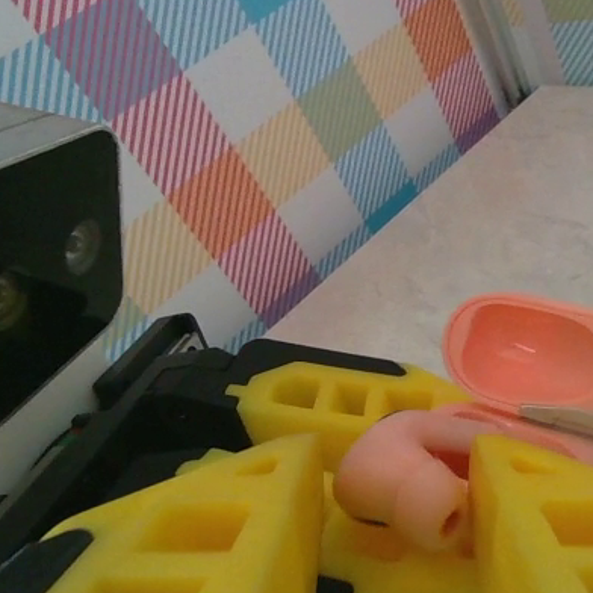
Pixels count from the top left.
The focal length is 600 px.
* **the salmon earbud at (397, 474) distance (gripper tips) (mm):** 11
